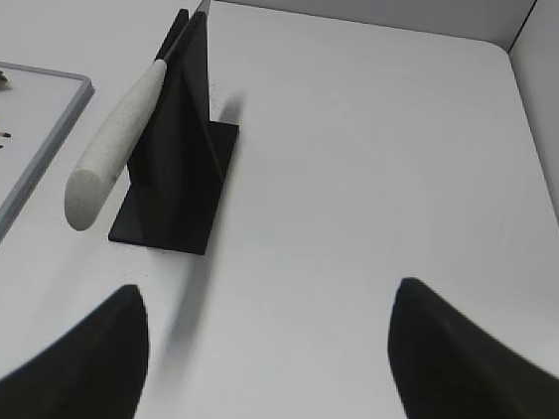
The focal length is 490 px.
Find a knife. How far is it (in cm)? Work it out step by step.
Position in the image: (116, 138)
Endpoints: (112, 110), (145, 128)
Size in pixels = √((145 - 112)² + (128 - 110)²) = 38 px
Actual size ≈ 2.0 cm
Distance from the camera = focal length · actual size / size in pixels = 490 · 2.0 / 38 = 25.8 cm
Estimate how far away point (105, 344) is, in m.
0.09
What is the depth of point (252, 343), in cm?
34.7
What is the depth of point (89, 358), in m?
0.09
